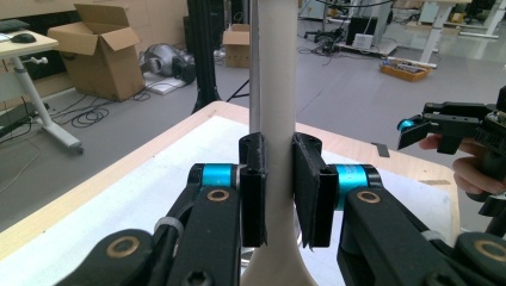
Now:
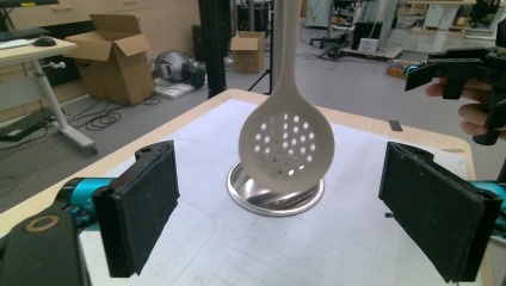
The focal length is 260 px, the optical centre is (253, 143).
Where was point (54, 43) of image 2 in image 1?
[34, 39]
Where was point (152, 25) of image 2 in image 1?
[141, 16]
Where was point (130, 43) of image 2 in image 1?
[118, 37]
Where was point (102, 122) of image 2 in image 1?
[88, 118]
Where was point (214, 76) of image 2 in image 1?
[203, 77]
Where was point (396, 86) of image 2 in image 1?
[389, 85]
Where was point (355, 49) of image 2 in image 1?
[349, 44]
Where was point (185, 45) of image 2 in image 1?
[176, 37]
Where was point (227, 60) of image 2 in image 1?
[219, 53]
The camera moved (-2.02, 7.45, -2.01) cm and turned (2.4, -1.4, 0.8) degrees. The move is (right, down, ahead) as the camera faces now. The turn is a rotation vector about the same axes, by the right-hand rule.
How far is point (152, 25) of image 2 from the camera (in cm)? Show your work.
Match in image 1: (141, 16)
Lens distortion: small
With the camera's turn undone = (141, 16) rotated by (-2.4, 1.4, -0.8) degrees = (149, 32)
Shift in y = 32 - 25 = 7 px, too small to triangulate
Depth by eye ~ 276.3 cm
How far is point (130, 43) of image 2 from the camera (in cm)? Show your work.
Match in image 1: (118, 37)
Lens distortion: small
With the camera's turn undone = (118, 37) rotated by (-2.4, 1.4, -0.8) degrees = (127, 52)
Shift in y = 52 - 43 = 9 px, too small to triangulate
Depth by eye ~ 193.6 cm
